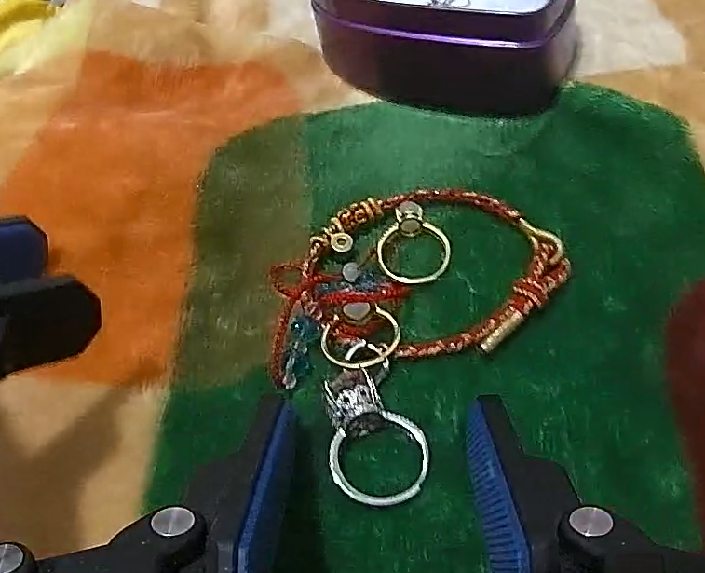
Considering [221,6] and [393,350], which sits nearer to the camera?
[393,350]

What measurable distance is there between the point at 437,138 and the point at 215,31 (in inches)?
4.53

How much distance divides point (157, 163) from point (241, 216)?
3.1cm

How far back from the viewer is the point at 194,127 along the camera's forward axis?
0.183m

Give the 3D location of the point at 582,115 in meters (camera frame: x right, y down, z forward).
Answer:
(0.070, -0.052, 0.160)

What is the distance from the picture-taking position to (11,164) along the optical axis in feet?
0.526

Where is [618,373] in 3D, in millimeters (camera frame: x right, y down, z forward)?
(59, 20, 118)

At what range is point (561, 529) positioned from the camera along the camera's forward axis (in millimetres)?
74

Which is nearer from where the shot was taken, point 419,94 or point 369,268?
point 369,268

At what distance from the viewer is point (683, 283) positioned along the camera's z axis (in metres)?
0.126

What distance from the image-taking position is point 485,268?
0.141 m

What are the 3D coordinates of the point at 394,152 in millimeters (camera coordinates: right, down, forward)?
(13, -41, 172)

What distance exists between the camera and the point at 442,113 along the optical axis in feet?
0.591

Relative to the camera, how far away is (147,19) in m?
0.213

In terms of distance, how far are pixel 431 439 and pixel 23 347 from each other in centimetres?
8.7

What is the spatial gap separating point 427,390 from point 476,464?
0.024m

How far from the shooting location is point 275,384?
0.132 metres

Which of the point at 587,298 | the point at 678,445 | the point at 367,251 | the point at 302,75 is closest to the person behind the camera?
the point at 678,445

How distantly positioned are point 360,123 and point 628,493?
0.448ft

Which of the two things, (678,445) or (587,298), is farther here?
(587,298)

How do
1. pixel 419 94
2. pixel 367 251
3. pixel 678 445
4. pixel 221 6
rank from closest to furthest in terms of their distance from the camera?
1. pixel 678 445
2. pixel 367 251
3. pixel 419 94
4. pixel 221 6

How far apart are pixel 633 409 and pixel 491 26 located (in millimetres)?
112

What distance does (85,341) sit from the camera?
0.114 meters
